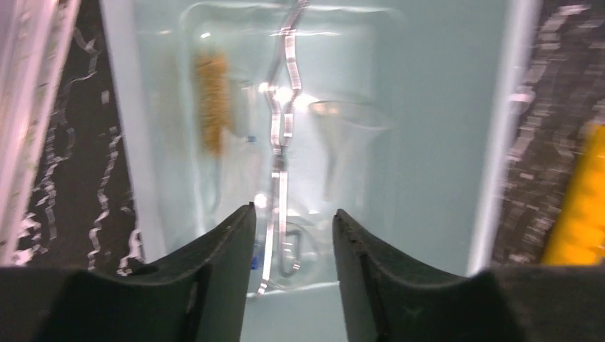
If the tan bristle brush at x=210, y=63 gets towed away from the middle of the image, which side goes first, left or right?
left

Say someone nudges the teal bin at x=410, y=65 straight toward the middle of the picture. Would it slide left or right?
left

